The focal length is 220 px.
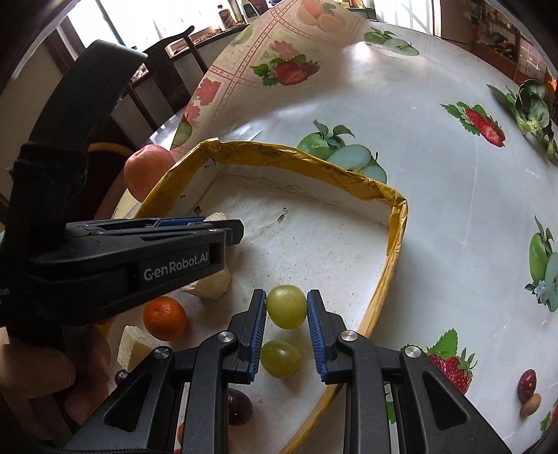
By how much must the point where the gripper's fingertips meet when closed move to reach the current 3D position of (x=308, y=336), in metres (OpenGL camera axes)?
(0.015, -0.026, 0.000)

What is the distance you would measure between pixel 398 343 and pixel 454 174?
0.147 metres

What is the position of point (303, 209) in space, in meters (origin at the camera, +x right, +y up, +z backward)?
(0.016, 0.025, -0.171)

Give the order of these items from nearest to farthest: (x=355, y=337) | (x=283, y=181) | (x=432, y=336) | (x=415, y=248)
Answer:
1. (x=355, y=337)
2. (x=432, y=336)
3. (x=415, y=248)
4. (x=283, y=181)

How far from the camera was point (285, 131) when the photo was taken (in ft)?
0.677

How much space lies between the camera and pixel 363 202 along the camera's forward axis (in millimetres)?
144

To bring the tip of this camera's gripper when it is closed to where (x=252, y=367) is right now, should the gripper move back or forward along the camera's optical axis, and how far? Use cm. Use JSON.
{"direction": "back", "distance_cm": 5.9}

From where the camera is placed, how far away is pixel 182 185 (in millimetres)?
180

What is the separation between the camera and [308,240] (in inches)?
6.26

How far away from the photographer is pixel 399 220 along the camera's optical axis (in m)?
0.116

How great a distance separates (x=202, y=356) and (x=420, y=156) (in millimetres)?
208

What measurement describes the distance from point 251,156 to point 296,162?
4.2 cm

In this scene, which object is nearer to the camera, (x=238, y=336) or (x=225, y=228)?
(x=238, y=336)

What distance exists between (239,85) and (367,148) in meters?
0.200

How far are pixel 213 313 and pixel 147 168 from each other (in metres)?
0.175

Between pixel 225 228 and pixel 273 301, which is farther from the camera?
pixel 225 228

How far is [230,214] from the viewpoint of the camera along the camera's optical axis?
0.610 ft

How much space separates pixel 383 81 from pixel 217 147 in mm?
205

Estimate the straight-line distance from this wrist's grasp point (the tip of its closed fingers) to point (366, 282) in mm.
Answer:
55

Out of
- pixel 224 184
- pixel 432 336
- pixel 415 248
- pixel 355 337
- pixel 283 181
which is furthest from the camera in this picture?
pixel 224 184

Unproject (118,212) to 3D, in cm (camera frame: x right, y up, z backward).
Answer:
(-31.3, 5.2, -31.5)

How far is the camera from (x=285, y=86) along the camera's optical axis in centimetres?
22.6

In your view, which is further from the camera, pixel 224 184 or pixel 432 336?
pixel 224 184

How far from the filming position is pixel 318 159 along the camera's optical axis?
145 mm

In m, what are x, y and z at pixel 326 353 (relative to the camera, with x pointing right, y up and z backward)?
(0.016, -0.043, -0.072)

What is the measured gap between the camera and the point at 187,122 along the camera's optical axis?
0.241m

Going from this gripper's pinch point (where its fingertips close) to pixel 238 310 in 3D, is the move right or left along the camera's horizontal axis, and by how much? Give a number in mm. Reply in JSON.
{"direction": "left", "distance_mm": 35}
